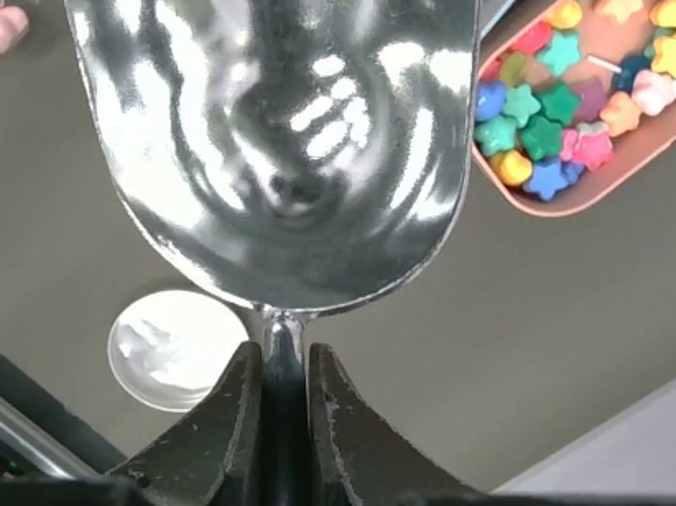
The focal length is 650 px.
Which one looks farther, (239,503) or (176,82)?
(176,82)

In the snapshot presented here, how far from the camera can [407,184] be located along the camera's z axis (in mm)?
110

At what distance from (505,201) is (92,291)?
25.4 cm

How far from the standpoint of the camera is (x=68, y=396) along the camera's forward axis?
0.406 metres

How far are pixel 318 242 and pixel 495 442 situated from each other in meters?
0.403

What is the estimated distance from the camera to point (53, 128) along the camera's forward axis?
0.339 metres

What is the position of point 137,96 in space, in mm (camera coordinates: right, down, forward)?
(-32, -25, 101)

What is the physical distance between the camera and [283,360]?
0.392 ft

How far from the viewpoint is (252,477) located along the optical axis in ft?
0.304

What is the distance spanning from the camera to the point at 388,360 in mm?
427

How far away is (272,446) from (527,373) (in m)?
0.365

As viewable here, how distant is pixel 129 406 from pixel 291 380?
1.089 ft

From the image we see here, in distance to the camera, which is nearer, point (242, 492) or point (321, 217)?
point (242, 492)

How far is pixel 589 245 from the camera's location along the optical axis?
16.24 inches

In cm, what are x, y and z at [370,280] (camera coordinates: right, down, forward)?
(0.6, 0.5, 11.3)

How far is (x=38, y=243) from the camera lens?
14.29 inches

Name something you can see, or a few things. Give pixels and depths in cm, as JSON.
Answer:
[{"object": "metal scoop", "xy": [277, 89], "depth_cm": 10.3}]

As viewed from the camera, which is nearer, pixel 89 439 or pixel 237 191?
pixel 237 191
